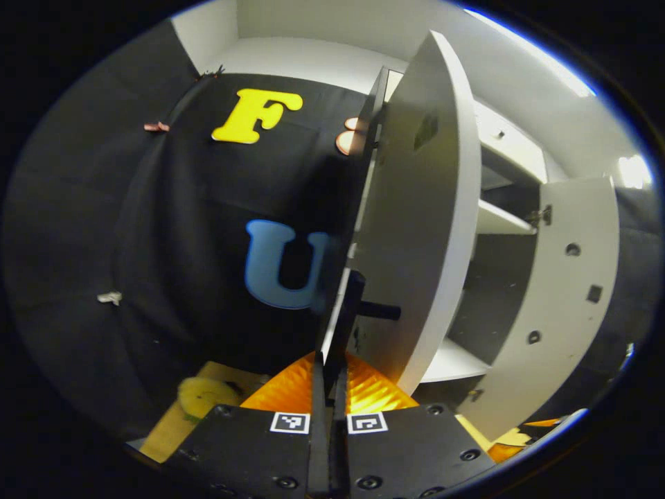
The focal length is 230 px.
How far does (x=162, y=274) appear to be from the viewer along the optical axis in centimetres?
58.0

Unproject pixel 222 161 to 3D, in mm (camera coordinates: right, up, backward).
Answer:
(-357, 329, -612)

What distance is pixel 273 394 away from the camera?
81mm

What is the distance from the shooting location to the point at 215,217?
0.61 meters

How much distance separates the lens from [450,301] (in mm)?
104

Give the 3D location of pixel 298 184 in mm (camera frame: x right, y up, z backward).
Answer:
(-103, 228, -654)

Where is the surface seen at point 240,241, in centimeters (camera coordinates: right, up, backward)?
(-27.7, 2.8, -62.9)

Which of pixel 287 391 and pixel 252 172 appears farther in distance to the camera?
pixel 252 172

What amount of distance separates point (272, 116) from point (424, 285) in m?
0.81

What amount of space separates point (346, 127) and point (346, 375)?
31.93 inches

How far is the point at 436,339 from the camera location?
4.17 inches

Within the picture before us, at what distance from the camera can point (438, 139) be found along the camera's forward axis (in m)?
0.12

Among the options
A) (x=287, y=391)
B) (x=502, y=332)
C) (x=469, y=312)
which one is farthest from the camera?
(x=469, y=312)

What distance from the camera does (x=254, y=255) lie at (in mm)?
638

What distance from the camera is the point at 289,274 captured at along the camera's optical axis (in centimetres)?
65.6

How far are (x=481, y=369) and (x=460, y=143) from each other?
24.25 inches

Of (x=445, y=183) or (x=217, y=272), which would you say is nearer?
(x=445, y=183)

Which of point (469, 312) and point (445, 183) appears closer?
point (445, 183)

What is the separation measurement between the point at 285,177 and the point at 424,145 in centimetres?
56.8

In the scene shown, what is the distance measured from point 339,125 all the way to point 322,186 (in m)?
0.28

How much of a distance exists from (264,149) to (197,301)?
1.984ft

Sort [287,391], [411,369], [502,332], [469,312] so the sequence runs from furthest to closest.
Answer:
1. [469,312]
2. [502,332]
3. [411,369]
4. [287,391]

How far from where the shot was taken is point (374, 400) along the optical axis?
0.08m
